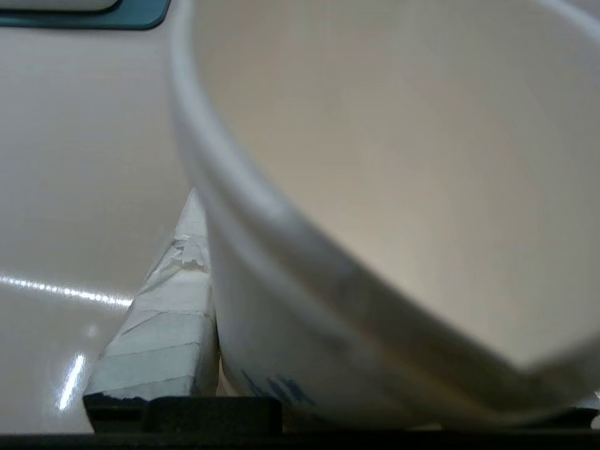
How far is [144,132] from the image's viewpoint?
0.169 m

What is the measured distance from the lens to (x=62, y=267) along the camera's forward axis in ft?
0.462

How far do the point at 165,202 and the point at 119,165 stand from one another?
28mm

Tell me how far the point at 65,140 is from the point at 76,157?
0.011m

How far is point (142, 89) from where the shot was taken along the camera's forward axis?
181 mm

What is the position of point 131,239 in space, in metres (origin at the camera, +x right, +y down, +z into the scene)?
(-0.062, 0.005, 0.146)

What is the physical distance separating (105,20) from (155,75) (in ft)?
0.166

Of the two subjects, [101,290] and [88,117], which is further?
[88,117]

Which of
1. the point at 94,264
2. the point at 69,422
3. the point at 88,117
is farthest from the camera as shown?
the point at 88,117

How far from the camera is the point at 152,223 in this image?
0.150 metres

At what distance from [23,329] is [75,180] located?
0.059 metres

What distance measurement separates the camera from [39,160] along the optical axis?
0.161 metres

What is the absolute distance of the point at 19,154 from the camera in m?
0.163

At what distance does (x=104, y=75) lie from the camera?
18.4 centimetres

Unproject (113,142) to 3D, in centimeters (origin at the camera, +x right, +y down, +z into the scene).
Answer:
(-7.8, -3.5, 16.6)

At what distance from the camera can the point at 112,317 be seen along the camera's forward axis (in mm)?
134

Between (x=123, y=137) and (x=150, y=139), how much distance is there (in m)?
0.011

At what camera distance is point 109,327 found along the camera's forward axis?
0.440 feet

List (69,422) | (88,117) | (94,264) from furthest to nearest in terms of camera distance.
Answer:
(88,117)
(94,264)
(69,422)

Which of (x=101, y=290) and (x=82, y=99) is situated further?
(x=82, y=99)

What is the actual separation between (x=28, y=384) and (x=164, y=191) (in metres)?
0.079

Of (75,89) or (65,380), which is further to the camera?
(75,89)

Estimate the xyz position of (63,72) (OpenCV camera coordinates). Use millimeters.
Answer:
(-112, -72, 185)
